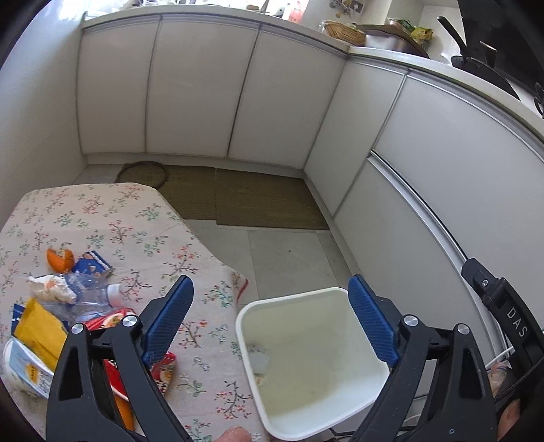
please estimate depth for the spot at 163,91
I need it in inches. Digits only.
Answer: 25.2
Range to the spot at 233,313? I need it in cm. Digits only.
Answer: 28.0
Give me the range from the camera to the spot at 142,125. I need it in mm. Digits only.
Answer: 717
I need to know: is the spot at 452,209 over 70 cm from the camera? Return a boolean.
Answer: false
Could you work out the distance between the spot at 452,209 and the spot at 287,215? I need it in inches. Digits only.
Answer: 25.4
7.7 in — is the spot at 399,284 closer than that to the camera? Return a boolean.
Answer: false
